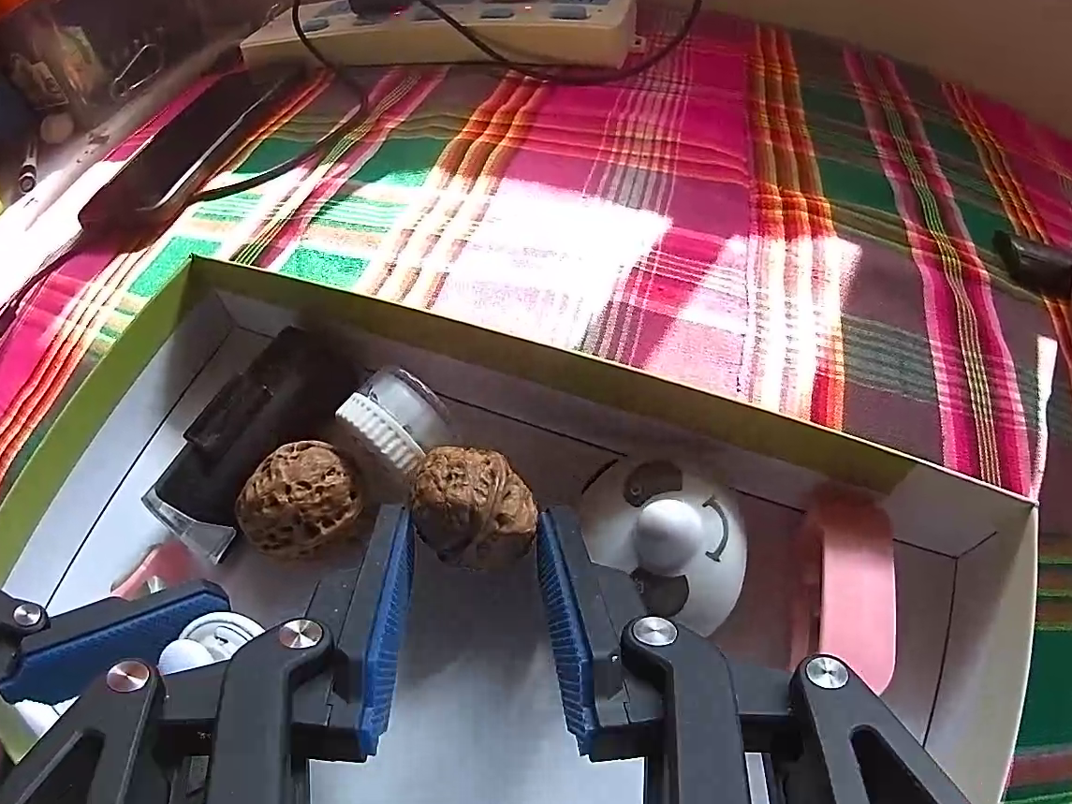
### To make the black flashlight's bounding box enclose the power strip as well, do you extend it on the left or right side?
right

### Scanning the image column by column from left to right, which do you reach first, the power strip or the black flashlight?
the black flashlight

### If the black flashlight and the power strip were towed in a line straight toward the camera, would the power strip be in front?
no

